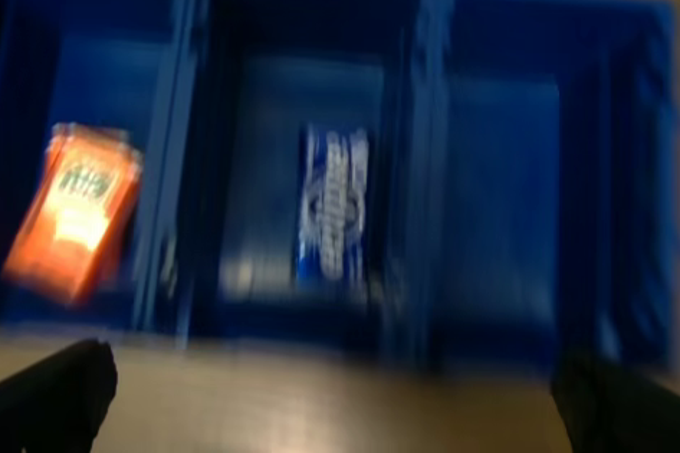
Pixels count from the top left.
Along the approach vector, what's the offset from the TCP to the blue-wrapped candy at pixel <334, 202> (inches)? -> around 4.9 in
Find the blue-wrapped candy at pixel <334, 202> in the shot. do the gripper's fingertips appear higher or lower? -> lower
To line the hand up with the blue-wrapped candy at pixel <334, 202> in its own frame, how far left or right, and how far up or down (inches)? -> left: 0.2 in; down: 1.3 in
